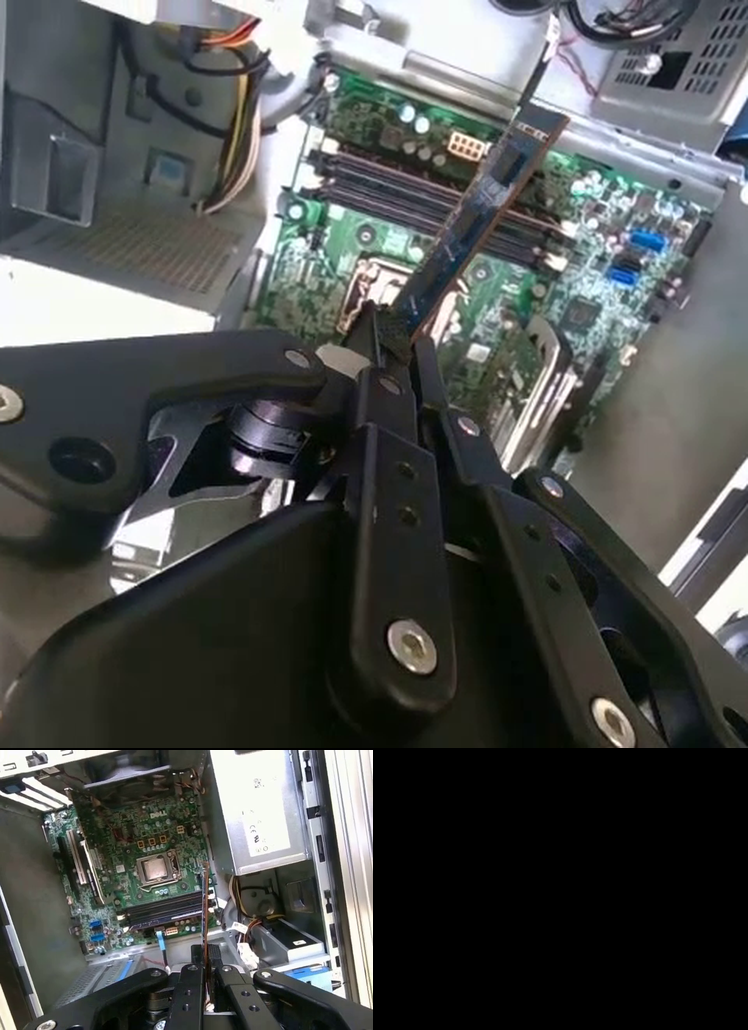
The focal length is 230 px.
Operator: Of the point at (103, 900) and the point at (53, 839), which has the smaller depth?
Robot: point at (103, 900)
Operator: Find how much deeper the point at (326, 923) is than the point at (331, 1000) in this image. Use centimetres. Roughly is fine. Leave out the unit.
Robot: 15
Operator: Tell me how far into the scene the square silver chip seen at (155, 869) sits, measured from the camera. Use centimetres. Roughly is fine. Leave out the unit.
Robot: 37
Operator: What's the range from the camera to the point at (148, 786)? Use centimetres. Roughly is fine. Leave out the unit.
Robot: 27
